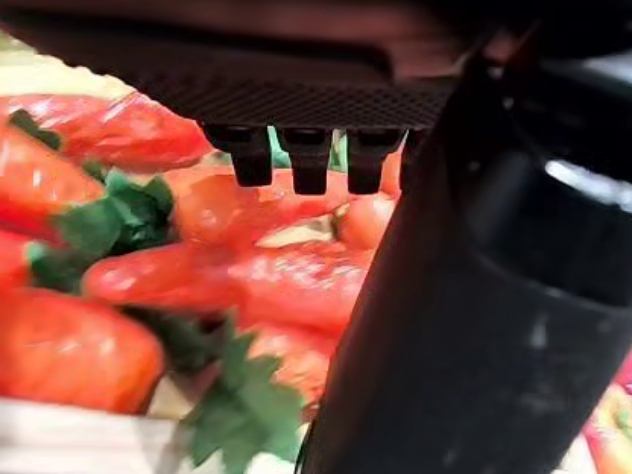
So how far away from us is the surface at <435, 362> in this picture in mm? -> 55
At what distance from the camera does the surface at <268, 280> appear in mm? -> 162
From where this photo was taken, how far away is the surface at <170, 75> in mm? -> 67
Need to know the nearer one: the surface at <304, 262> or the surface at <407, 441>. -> surface at <407, 441>
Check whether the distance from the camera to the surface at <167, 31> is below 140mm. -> Yes.
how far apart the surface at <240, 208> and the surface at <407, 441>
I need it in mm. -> 142
